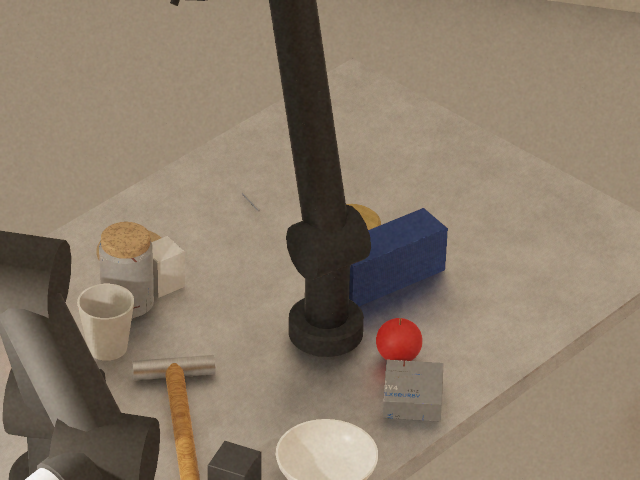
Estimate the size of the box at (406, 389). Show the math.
Real size: about 7.6 cm
Edge pixels: (384, 388), (441, 392)
Size in pixels = sqrt((441 - 384)^2 + (392 - 388)^2) = 57 px
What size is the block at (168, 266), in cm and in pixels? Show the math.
Real size: about 7.7 cm
Edge pixels: (168, 237), (169, 292)
Size in pixels = sqrt((169 - 168)^2 + (292 - 237)^2) = 55 px
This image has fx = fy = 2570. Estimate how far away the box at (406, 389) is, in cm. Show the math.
Depth = focal length * real size / size in pixels = 2570 * 7.6 / 57 = 342.7 cm
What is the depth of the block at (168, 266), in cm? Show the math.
Depth = focal length * real size / size in pixels = 2570 * 7.7 / 55 = 359.8 cm
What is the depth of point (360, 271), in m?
3.556
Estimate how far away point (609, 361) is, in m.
4.852
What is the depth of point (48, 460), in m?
2.881
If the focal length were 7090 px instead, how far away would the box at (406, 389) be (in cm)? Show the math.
Depth = focal length * real size / size in pixels = 7090 * 7.6 / 57 = 945.3 cm
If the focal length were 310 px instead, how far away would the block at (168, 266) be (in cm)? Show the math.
Depth = focal length * real size / size in pixels = 310 * 7.7 / 55 = 43.4 cm
